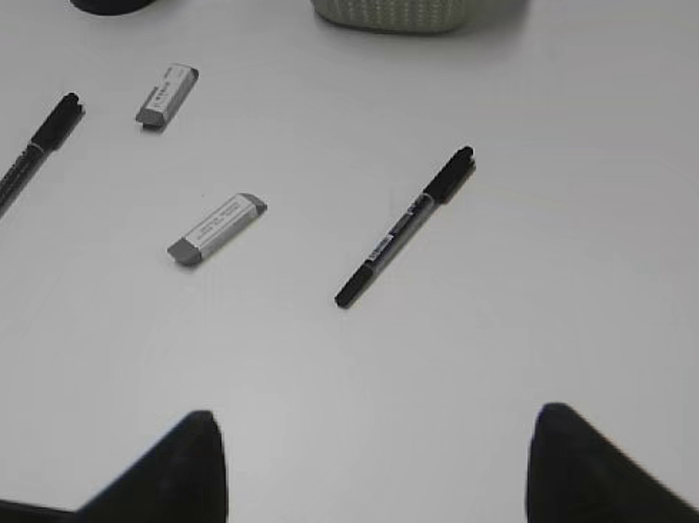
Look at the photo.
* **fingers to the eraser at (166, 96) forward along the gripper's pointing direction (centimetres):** 38.9
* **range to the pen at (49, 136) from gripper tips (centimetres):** 41.9
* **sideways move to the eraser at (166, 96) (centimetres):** left: 13.4
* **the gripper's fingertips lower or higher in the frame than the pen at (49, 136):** lower
